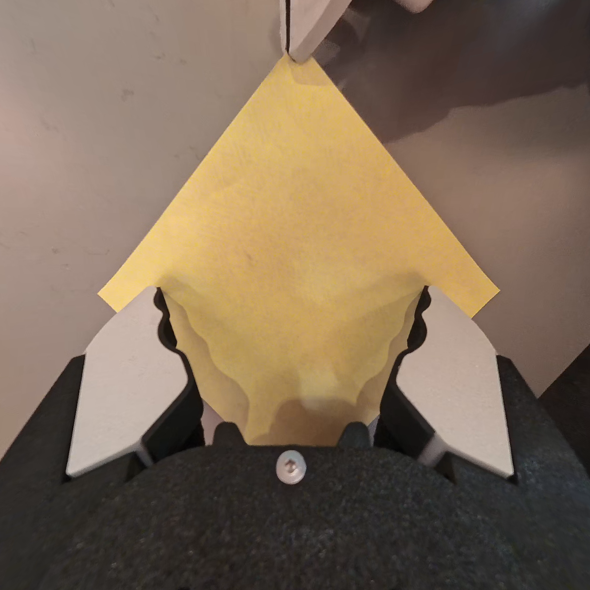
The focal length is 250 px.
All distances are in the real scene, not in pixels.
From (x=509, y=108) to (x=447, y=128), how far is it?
36mm

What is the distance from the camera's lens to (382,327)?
133 mm

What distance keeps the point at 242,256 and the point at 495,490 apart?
12.0cm

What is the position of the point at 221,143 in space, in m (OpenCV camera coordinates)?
(-0.034, -0.070, 0.114)

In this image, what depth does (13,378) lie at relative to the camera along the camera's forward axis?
0.133 metres

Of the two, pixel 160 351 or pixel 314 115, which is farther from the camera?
pixel 314 115

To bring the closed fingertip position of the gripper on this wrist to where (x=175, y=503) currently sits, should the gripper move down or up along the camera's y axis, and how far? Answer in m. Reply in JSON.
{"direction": "down", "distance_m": 0.047}

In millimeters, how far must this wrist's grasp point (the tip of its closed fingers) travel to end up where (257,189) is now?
50

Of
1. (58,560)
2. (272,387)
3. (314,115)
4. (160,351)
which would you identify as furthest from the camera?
(272,387)

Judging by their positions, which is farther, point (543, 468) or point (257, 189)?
point (257, 189)

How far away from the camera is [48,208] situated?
135mm

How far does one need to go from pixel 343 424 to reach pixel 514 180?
164 mm

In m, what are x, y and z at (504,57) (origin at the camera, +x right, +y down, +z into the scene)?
(0.118, -0.133, 0.139)

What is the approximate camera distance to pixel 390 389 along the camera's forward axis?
70mm

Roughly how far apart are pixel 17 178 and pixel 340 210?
0.177 m

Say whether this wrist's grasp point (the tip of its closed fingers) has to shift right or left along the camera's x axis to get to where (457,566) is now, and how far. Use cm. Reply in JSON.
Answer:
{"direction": "right", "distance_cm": 2.6}

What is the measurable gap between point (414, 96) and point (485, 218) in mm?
79

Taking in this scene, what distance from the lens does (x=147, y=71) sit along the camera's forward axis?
13.8 cm

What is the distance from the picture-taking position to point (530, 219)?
136mm

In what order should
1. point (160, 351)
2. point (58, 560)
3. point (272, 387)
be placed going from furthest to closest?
point (272, 387) → point (160, 351) → point (58, 560)

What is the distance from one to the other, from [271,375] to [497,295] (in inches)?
5.15

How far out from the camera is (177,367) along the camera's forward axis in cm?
7.5

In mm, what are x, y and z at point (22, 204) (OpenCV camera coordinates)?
(-149, -50, 135)

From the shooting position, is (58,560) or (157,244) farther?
(157,244)

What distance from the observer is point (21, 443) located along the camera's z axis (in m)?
0.056

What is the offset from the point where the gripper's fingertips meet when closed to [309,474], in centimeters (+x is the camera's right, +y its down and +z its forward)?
(0.4, 4.5, -9.5)

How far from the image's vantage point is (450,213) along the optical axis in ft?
0.449
